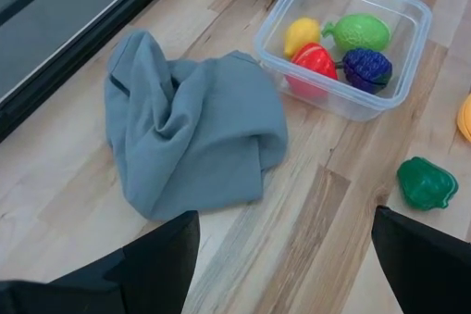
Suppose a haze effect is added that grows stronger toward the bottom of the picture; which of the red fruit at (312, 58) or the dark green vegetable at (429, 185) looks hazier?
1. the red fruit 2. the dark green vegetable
2
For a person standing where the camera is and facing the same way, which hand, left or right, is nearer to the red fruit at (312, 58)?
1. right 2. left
1
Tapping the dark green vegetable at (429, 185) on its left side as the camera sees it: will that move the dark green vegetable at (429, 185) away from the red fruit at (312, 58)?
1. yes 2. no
1
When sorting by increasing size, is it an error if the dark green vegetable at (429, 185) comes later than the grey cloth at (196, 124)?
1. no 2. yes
2
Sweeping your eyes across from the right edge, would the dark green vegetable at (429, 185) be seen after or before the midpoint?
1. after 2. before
2
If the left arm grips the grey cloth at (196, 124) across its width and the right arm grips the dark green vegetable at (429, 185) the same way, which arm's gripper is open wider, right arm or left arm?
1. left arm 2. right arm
1
